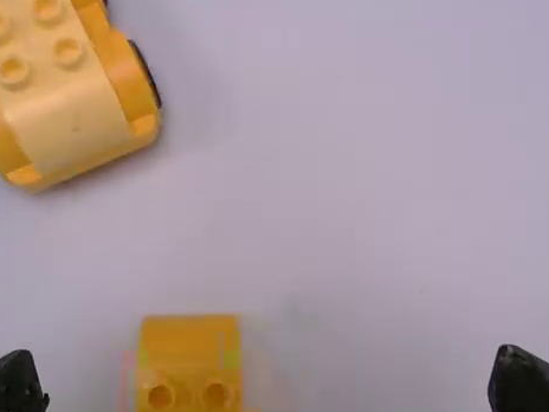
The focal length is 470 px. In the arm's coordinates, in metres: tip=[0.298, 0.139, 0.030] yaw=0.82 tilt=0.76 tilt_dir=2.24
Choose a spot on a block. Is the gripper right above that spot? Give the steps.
Block: at (187, 396)
Where the gripper would land: (244, 365)
Offset right in the picture ≈ -0.017 m
Offset up in the picture ≈ -0.007 m
Picture right, in the arm's axes = (cos(yaw), sin(yaw)) = (cos(0.82), sin(0.82)) = (0.682, 0.731)
Picture up, in the arm's axes = (-sin(yaw), cos(yaw)) = (-0.731, 0.682)
Move = offset right × picture right + offset up × picture up = -0.017 × (0.682, 0.731) + (-0.007) × (-0.731, 0.682) = (-0.006, -0.017) m
Goal = tip + move = (0.298, 0.139) + (-0.006, -0.017) = (0.292, 0.122) m
Length of the move = √((-0.006)² + (-0.017)²) = 0.018 m
Lined up (within 0.02 m)? 0.018 < 0.02, so yes
